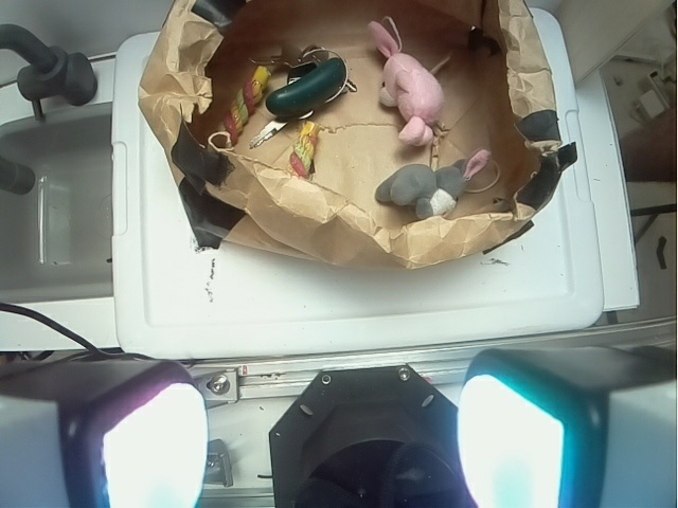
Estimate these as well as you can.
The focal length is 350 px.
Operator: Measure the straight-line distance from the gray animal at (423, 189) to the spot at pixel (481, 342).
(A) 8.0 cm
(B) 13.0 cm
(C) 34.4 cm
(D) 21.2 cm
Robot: (B)
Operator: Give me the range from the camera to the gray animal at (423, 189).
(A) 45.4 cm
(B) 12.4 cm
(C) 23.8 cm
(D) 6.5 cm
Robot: (C)
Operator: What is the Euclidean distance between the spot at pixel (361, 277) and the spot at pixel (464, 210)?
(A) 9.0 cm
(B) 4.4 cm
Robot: (A)
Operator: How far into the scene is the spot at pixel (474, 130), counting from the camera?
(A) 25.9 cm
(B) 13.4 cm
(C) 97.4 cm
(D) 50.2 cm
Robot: (A)
